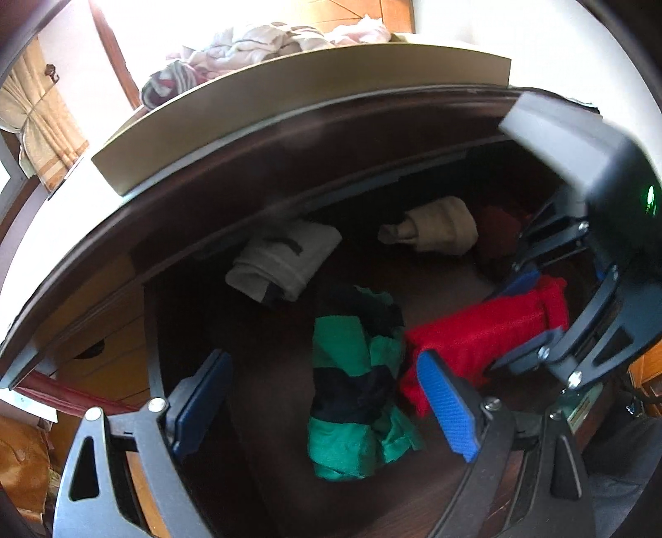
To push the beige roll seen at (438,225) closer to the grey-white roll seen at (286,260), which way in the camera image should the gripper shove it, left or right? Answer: Left
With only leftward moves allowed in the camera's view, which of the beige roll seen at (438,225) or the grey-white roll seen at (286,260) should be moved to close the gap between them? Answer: The beige roll
